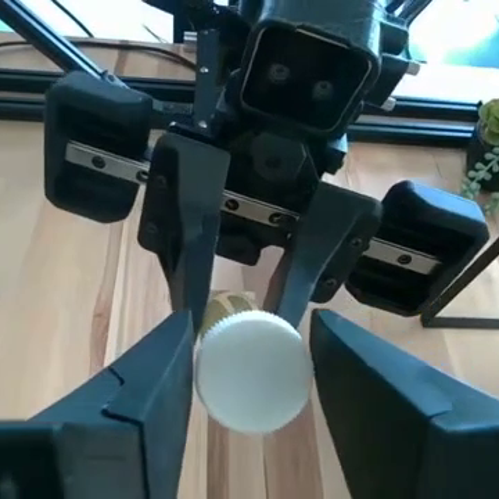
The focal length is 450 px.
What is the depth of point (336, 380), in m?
0.089
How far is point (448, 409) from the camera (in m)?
0.061
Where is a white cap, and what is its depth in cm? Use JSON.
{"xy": [252, 355], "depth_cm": 10.1}
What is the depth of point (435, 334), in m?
0.421
